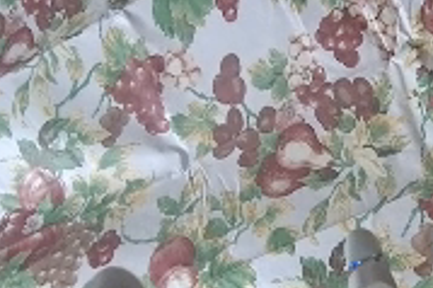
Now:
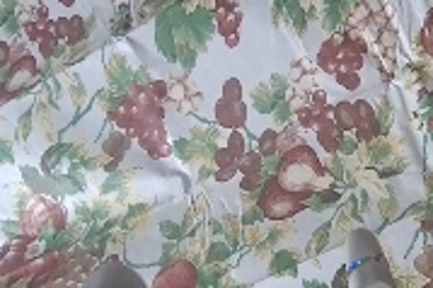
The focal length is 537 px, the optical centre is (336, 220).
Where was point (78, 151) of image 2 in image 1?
[76, 125]
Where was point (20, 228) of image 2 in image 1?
[18, 202]
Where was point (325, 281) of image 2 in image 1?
[322, 258]
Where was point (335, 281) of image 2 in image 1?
[331, 259]
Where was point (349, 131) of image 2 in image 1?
[348, 109]
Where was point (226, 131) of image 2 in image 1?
[224, 108]
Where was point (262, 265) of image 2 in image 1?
[260, 241]
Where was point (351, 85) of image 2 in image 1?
[350, 63]
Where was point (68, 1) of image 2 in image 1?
out of view
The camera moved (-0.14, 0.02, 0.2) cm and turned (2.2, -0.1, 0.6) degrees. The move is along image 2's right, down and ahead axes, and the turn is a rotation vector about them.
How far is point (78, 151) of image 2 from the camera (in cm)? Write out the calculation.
In image 1: (76, 125)
Lens distortion: small, but non-square pixels can throw off triangulation
Estimated depth ≈ 65.2 cm
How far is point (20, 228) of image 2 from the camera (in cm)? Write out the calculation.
In image 1: (18, 202)
Lens distortion: small
With the camera's turn undone = (18, 202) rotated by (-2.2, 0.1, -0.6) degrees = (19, 226)
Parallax in y = 226 − 228 = -2 px, too small to triangulate
Estimated depth ≈ 67.4 cm
